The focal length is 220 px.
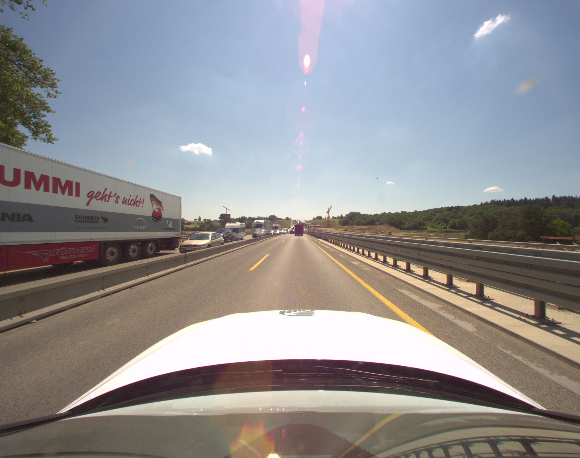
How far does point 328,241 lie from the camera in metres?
25.0

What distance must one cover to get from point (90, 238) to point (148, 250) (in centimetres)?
369

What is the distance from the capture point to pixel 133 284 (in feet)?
19.4

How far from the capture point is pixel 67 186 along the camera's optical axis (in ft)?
25.8

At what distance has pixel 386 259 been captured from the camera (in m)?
9.68

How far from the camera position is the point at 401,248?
739cm

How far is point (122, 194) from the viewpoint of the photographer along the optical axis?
33.7 ft

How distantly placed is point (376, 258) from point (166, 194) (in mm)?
12920

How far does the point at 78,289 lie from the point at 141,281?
67.8 inches

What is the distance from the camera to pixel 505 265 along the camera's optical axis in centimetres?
372

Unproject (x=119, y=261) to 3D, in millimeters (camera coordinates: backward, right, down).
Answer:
(-10019, -8064, 1555)

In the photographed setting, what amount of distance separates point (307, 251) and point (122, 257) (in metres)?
10.4

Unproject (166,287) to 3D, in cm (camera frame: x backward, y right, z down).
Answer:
(-595, -350, 160)

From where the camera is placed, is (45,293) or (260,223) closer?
(45,293)

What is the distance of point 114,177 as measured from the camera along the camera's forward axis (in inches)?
384

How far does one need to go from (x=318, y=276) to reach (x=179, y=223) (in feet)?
39.8

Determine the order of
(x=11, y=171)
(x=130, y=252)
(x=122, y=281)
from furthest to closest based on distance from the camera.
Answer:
(x=130, y=252) → (x=11, y=171) → (x=122, y=281)

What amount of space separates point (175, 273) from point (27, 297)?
169 inches

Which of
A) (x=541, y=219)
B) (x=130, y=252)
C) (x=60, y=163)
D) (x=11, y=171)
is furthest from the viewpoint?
(x=541, y=219)

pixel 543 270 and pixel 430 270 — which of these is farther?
pixel 430 270

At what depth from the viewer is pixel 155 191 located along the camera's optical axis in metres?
12.6

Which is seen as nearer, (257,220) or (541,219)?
(257,220)

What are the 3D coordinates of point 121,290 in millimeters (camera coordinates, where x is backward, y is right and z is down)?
(-5517, -4384, 1582)
